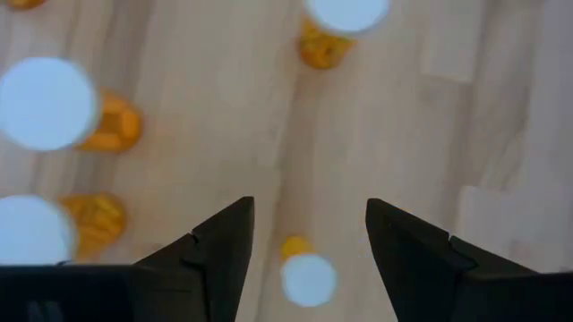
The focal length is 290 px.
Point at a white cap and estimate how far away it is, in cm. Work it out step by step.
Location: (50, 113)
Edge pixels: (50, 57), (50, 149)
Span in pixels = 149 − 57 = 92 px
Real span ≈ 4.4 cm
Depth = focal length × real span ÷ span in pixels = 290 × 4.4 ÷ 92 = 13.9 cm
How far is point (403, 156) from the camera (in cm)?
22.3
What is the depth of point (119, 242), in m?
0.199
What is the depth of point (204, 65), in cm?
21.0
